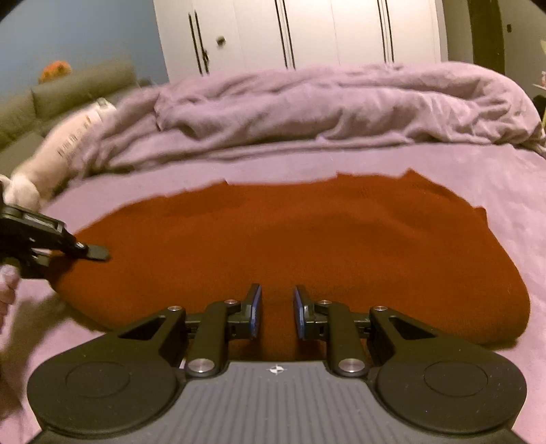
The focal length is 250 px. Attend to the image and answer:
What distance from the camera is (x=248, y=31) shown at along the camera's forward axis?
63.48 inches

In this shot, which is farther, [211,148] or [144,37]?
[144,37]

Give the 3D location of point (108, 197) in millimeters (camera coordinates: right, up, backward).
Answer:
(-389, 77, -487)

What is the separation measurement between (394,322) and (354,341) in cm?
2.3

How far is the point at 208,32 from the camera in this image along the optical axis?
5.458ft

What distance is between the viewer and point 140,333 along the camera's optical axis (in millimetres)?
72

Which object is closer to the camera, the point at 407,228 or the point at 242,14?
the point at 407,228

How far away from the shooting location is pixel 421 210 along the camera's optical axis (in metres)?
0.23

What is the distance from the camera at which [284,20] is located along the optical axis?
149.0 centimetres

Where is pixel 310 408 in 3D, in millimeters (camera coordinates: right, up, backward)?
(7, -37, -43)

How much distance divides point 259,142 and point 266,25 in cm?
178.9

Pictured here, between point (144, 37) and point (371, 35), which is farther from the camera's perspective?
point (144, 37)

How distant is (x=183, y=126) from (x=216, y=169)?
0.20 meters

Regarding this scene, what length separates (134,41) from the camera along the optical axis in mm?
1514

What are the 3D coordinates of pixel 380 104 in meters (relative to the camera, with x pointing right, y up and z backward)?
(0.204, 0.250, -0.431)

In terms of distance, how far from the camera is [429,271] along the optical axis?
0.17 m

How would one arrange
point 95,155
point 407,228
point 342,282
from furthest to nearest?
1. point 95,155
2. point 407,228
3. point 342,282

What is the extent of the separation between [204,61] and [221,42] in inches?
9.56

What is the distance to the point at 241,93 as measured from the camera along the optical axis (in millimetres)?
739

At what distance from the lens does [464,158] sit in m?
0.35

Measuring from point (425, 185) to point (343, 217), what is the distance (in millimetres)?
136

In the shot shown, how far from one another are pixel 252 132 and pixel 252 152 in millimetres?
46

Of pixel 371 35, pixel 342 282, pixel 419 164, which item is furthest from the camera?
pixel 371 35
